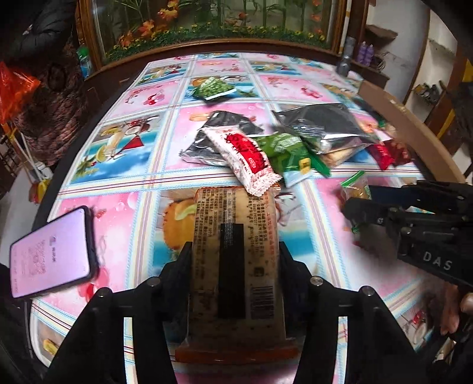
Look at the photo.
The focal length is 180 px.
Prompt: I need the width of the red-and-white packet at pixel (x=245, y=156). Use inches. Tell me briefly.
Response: Around 1.1 inches, I'd say.

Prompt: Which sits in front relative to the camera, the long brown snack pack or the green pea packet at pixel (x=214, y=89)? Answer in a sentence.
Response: That's the long brown snack pack.

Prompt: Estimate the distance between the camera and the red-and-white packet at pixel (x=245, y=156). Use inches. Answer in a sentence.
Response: It's 5.2 inches away.

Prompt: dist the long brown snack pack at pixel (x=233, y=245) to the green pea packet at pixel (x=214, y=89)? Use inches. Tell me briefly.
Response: Roughly 8.9 inches in a straight line.

